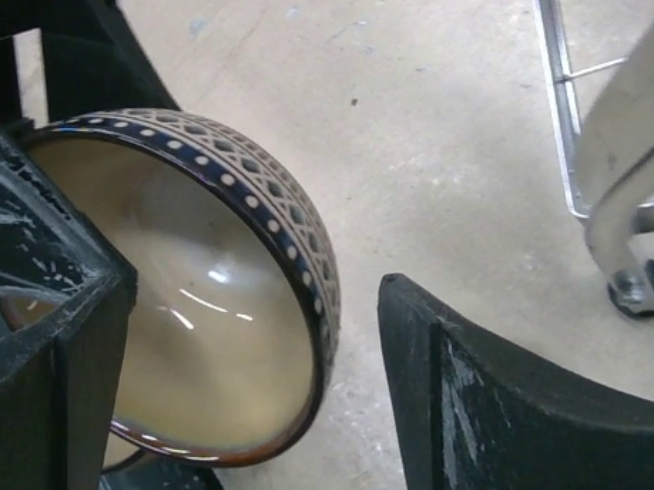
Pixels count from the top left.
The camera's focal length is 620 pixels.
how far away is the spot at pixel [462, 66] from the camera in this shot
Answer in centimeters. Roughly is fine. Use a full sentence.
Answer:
The camera sees the spot at pixel [462, 66] at a depth of 32 cm.
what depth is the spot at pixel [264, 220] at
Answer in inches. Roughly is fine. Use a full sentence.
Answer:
The distance from the camera to the spot at pixel [264, 220] is 5 in.
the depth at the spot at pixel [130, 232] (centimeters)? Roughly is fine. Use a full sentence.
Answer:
The z-distance from the camera to the spot at pixel [130, 232] is 18 cm.
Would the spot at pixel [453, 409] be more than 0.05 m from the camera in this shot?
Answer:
Yes.
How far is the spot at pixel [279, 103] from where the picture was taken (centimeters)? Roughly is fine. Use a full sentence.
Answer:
The spot at pixel [279, 103] appears at a camera distance of 37 cm.
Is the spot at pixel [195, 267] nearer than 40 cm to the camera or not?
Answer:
Yes.
